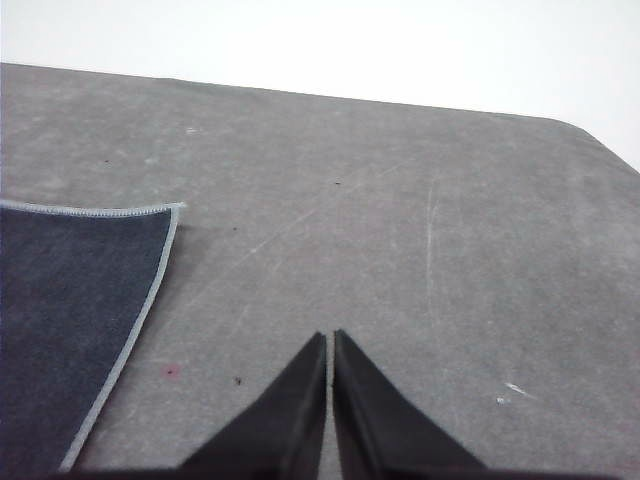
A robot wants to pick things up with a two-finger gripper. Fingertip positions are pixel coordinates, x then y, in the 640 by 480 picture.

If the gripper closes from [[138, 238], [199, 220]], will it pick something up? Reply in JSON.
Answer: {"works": true}

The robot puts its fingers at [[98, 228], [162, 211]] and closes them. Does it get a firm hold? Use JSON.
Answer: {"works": false, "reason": "slips"}

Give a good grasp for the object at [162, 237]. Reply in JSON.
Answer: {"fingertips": [[124, 238], [207, 219]]}

